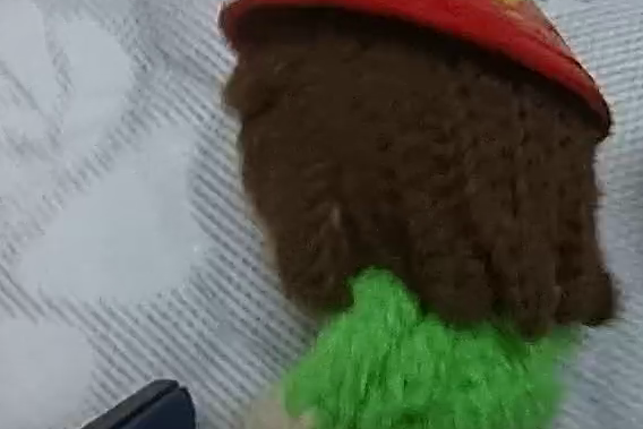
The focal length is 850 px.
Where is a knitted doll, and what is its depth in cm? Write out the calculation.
Position in the image: (421, 127)
Edges: (282, 285), (607, 271)
Size in pixels = sqrt((607 - 282)^2 + (285 - 271)^2) = 325 px
Physical size: about 5.0 cm
Depth = focal length * physical size / size in pixels = 850 * 5.0 / 325 = 13.1 cm
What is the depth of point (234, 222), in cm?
18.3
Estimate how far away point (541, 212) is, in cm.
12.8
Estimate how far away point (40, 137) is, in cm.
18.8
